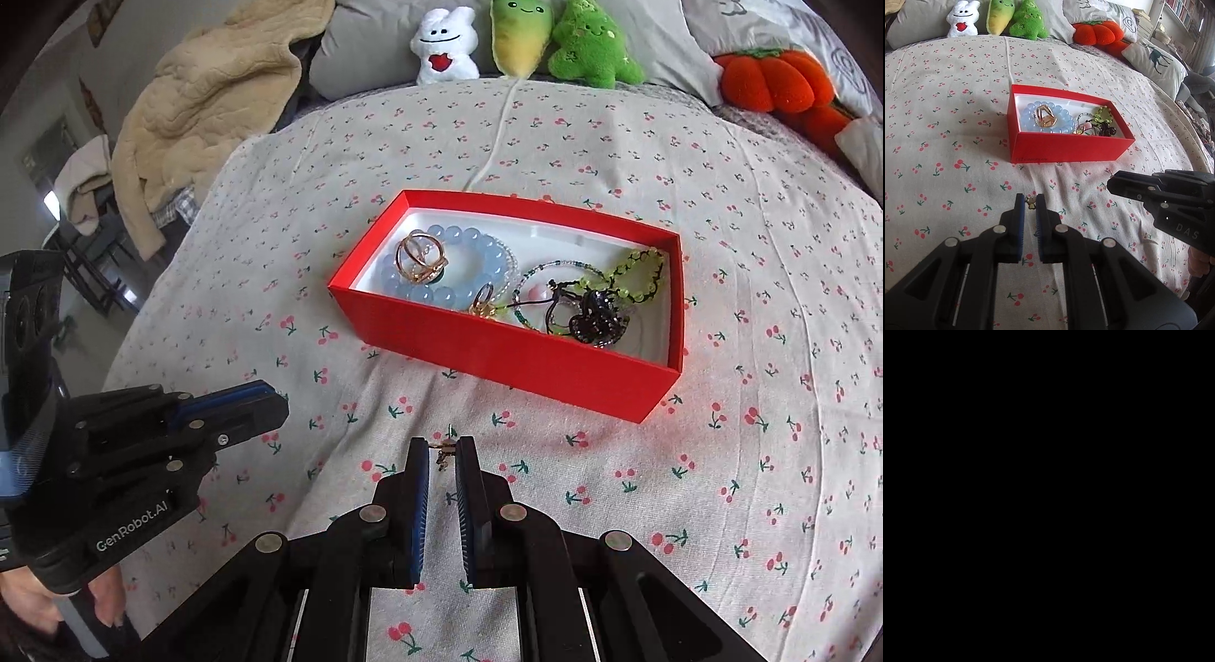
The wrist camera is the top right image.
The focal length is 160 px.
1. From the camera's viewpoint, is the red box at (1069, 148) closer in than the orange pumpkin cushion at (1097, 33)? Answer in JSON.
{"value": true}
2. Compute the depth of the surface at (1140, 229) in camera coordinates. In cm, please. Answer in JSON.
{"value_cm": 19}
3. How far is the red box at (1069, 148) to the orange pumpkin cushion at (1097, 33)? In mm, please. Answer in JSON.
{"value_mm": 793}
